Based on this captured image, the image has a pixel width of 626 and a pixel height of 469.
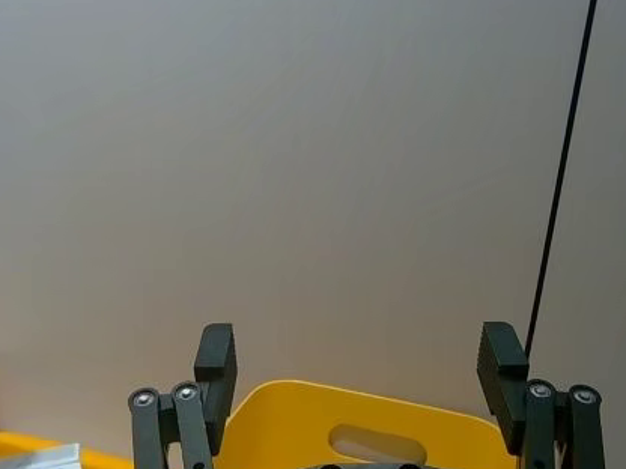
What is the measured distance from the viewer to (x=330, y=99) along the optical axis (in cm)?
41.7

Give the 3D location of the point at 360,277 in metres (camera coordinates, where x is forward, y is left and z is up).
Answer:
(0.448, -0.036, -0.032)

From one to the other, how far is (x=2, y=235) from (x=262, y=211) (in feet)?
0.781

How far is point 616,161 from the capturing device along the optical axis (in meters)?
0.384

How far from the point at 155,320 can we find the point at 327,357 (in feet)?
0.485

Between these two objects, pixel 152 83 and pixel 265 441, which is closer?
pixel 152 83

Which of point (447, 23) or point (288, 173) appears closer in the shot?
point (447, 23)

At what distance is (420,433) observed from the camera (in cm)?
46.3

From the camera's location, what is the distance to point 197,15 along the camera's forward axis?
1.386 feet

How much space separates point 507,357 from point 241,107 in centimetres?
32.1

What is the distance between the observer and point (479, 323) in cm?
43.6

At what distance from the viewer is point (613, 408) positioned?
1.404 ft

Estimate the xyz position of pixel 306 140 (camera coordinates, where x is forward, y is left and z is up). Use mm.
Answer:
(429, 5, 68)

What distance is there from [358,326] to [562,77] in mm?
230

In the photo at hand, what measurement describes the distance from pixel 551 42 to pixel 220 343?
0.315 m

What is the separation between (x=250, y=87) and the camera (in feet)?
1.404

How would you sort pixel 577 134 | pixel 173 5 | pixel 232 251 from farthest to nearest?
pixel 232 251, pixel 173 5, pixel 577 134

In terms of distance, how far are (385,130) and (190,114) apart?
147 mm

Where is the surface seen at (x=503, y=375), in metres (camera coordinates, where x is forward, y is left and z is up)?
(0.156, -0.050, -0.037)

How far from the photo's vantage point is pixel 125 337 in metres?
0.511

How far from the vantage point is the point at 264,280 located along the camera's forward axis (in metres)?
0.467

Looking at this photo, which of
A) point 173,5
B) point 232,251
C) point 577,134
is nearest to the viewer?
point 577,134

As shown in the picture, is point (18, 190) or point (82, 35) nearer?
point (82, 35)
